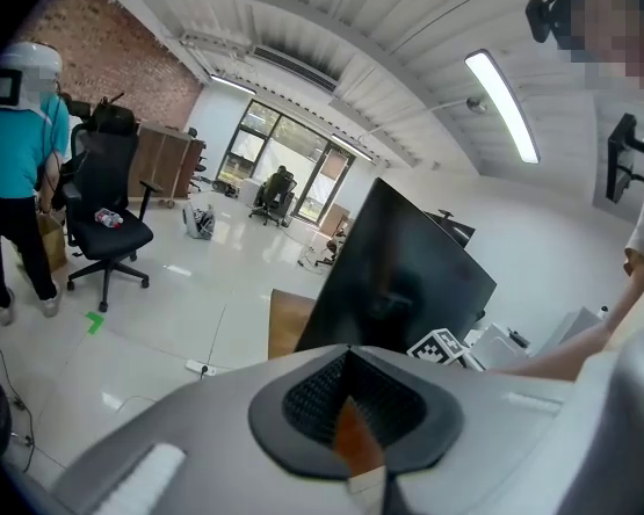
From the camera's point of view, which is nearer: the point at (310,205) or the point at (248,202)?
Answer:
the point at (248,202)
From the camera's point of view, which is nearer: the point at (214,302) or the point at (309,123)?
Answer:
the point at (214,302)
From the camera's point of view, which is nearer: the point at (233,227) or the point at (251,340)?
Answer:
the point at (251,340)
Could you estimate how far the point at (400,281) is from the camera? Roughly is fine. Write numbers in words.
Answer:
one foot
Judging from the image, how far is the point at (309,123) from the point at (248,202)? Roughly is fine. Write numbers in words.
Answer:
nine feet
